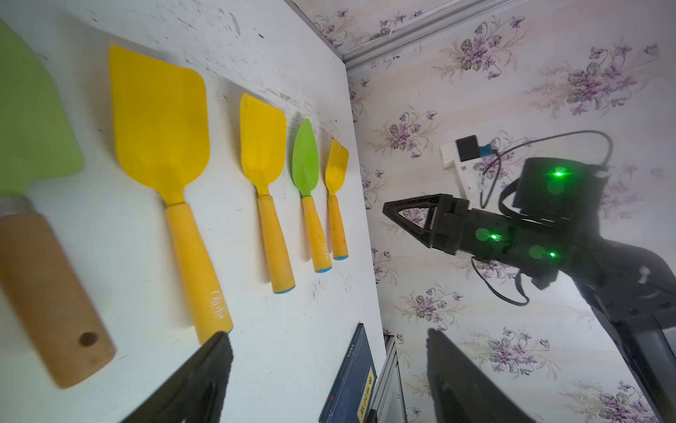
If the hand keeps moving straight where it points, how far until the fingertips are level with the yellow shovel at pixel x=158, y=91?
5.0 inches
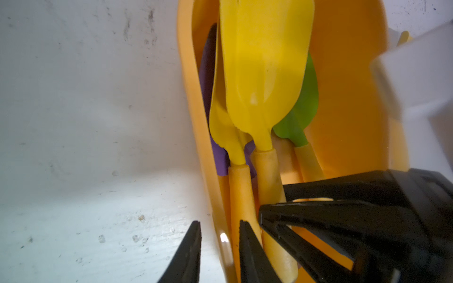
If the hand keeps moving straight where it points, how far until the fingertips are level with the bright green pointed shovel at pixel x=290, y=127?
3.6 inches
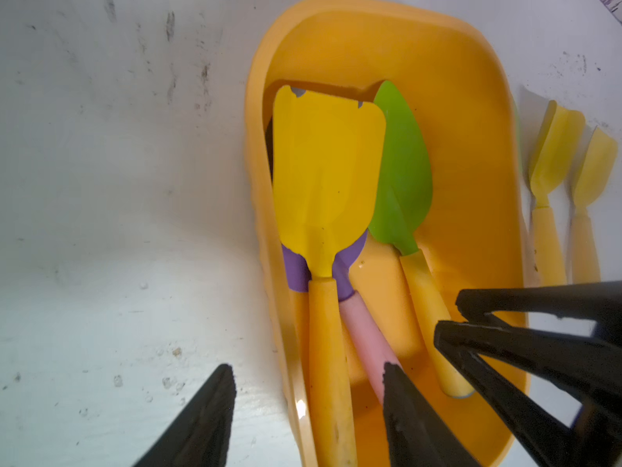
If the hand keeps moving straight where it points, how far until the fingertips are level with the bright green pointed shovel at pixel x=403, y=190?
5.0 inches
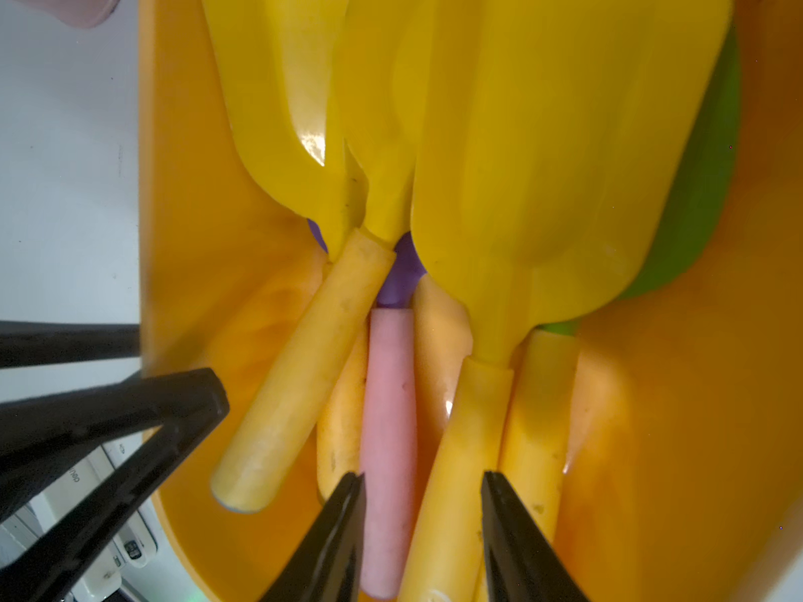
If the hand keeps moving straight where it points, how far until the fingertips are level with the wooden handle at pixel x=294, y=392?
0.7 inches
